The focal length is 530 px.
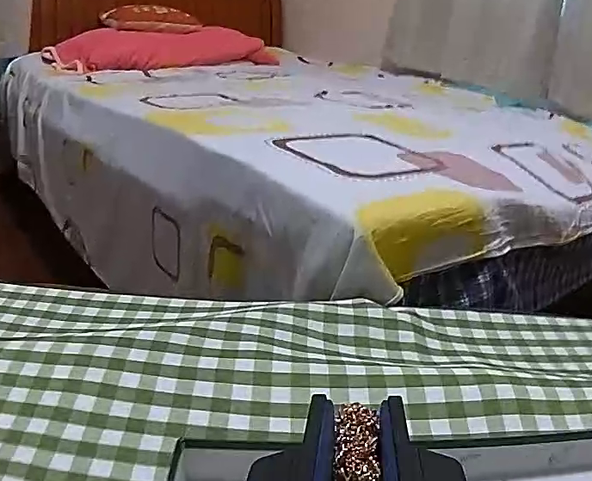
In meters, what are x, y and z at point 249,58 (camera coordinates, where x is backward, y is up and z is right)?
(-2.200, 0.788, -0.210)

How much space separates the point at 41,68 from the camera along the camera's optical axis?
1.760 metres

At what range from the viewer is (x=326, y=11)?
2550 mm

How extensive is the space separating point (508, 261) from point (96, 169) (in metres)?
0.841

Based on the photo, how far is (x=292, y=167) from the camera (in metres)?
0.686

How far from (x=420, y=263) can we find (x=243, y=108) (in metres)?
0.610

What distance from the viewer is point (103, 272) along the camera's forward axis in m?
1.151

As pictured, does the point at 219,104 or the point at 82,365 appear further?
the point at 219,104

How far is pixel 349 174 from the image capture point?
0.690 metres

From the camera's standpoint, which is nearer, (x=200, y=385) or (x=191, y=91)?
(x=200, y=385)

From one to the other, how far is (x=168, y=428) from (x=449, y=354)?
10.49 inches

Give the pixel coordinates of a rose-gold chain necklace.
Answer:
(355, 468)

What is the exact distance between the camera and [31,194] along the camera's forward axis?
6.890 feet

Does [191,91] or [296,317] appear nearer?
[296,317]

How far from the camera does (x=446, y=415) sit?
14.32 inches

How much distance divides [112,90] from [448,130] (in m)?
0.867

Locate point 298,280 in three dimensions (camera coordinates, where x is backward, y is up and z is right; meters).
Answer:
(-0.610, -0.046, 0.002)

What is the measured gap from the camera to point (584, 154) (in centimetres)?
120.9

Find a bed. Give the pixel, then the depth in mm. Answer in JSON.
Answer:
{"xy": [315, 158], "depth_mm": 739}
